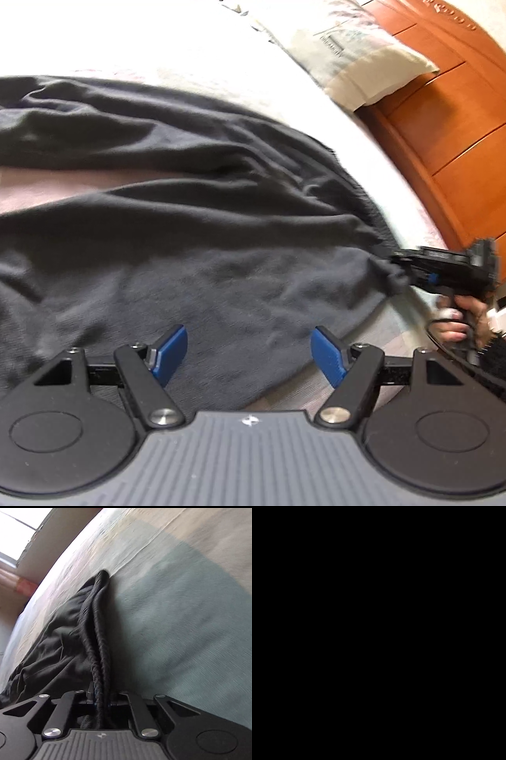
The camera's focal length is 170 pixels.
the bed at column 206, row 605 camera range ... 11.5 cm
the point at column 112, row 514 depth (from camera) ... 56.3 cm
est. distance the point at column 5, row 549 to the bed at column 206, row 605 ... 303.7 cm
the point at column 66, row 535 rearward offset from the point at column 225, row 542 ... 185.7 cm
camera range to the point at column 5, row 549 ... 192.3 cm
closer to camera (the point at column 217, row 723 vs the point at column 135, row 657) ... the point at column 217, row 723
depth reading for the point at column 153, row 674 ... 12.5 cm
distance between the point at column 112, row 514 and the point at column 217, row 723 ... 74.8 cm
